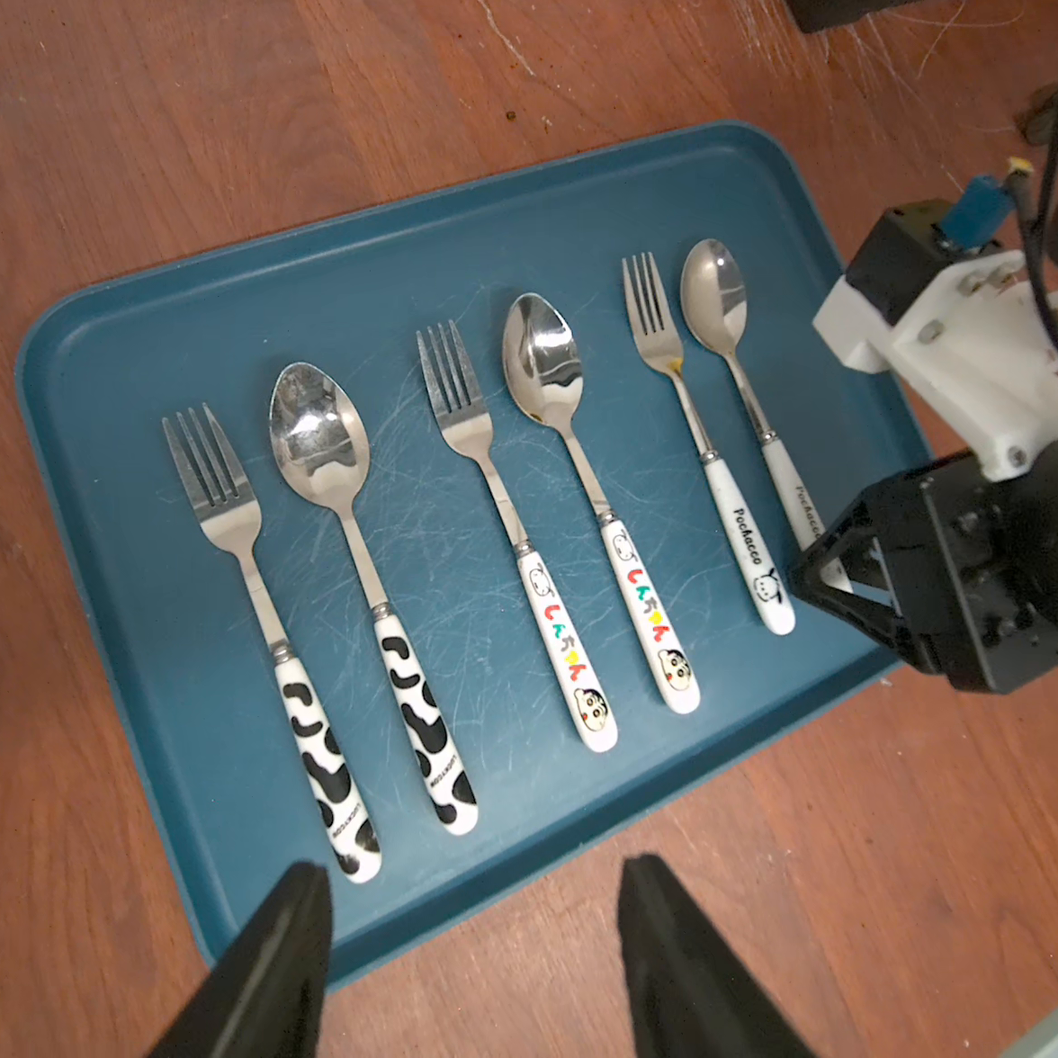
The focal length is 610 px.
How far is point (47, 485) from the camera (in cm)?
22.3
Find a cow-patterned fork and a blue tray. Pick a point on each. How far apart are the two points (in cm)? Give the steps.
Cow-patterned fork: pixel (215, 482), depth ≈ 24.0 cm
Blue tray: pixel (184, 332), depth ≈ 25.2 cm
Difference in the image plane ≈ 6.2 cm
Depth difference = 25.2 − 24.0 = 1.2 cm
Straight-line distance = √(difference in the image plane² + depth difference²) = √(6.2² + 1.2²) = 6.3 cm
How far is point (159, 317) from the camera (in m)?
0.252
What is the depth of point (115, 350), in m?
0.246
